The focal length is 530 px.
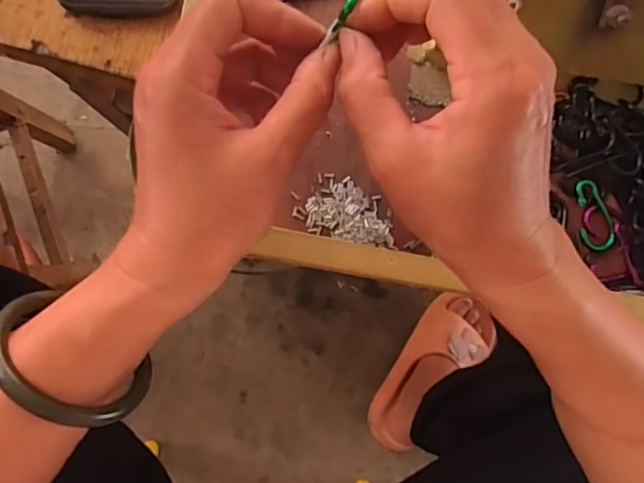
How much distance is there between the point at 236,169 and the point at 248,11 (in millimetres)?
63

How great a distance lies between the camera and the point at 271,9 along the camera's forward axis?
0.663ft

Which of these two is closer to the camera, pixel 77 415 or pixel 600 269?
pixel 77 415

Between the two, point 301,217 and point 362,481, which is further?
point 362,481

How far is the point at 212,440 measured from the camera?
812 millimetres

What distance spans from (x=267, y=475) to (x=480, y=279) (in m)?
0.703

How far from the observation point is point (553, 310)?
0.226 m

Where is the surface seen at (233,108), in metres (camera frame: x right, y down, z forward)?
(-0.044, -0.065, 0.252)

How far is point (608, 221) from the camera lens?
33.8cm

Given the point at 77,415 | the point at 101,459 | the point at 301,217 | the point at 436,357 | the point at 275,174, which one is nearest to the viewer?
the point at 275,174

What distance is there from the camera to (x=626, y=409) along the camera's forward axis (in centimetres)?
24.2

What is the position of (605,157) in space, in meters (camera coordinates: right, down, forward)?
(0.174, -0.053, 0.331)

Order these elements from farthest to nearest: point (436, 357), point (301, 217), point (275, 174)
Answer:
point (436, 357) > point (301, 217) > point (275, 174)

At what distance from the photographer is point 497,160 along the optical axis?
0.191 metres

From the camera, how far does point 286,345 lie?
826 mm

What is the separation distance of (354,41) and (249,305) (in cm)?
64.4

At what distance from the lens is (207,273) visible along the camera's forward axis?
0.208 meters

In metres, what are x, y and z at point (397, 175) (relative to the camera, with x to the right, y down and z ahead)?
(0.029, -0.026, 0.205)

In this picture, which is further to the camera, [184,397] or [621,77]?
[184,397]

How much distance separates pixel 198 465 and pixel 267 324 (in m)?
0.232

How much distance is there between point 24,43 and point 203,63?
0.217m

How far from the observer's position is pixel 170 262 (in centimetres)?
20.2

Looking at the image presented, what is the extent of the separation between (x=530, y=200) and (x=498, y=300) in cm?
4.4
